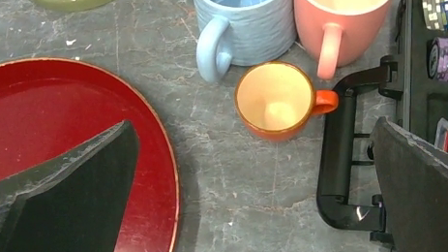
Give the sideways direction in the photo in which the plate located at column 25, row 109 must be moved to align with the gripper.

right

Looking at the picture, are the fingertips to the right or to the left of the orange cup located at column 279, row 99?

left

